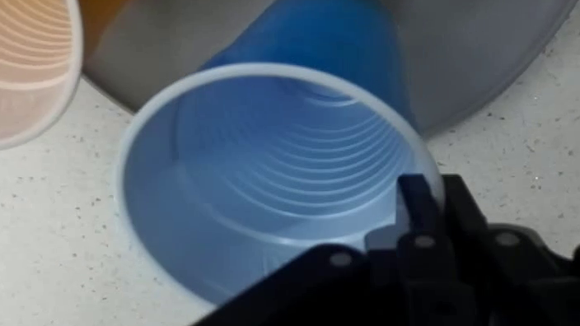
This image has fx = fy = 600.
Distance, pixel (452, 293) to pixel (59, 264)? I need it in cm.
34.7 cm
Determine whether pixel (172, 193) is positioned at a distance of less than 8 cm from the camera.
nope
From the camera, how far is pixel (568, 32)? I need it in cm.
26.7 cm
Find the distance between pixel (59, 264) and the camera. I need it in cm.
39.5 cm
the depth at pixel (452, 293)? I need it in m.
0.097 m
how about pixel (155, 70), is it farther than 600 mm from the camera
nope
